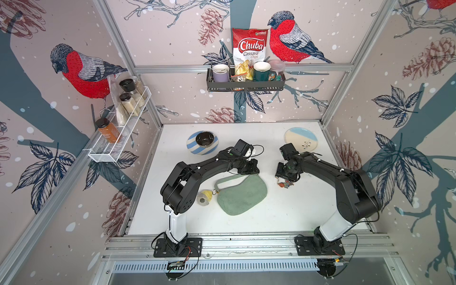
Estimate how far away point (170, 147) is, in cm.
109.5
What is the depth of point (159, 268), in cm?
70.4
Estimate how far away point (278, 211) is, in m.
0.85
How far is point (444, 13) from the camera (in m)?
0.56
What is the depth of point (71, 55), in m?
0.60
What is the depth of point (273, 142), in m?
1.13
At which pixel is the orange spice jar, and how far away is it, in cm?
(105, 127), 66.0 cm
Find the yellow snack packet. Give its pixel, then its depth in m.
(246, 66), 0.845 m
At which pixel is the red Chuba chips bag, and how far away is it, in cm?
(250, 44), 79.6 cm
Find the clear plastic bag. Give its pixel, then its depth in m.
(115, 78), 0.840 m
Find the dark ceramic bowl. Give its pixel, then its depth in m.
(201, 137), 1.074 m
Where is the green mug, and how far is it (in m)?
(262, 71), 0.812 m
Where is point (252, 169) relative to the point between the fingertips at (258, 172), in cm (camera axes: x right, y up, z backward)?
-4.1, 3.2, 10.0
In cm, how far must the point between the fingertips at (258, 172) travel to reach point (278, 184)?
13.7
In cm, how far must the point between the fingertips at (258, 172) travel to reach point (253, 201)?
14.5
